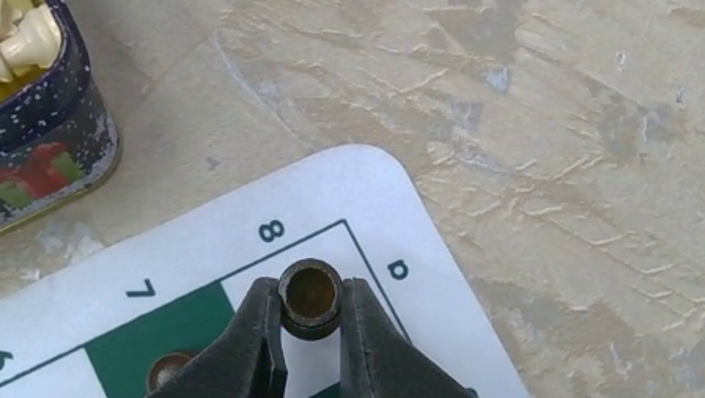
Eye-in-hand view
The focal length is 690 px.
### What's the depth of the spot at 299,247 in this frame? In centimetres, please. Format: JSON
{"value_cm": 18.1}

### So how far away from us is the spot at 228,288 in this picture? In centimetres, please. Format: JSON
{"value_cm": 17.4}

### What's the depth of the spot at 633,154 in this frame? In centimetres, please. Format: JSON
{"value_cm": 20.6}

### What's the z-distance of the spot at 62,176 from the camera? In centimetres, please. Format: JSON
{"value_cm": 15.9}

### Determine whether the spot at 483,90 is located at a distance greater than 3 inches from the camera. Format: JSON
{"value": true}

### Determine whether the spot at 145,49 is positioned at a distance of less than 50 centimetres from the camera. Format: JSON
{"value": true}

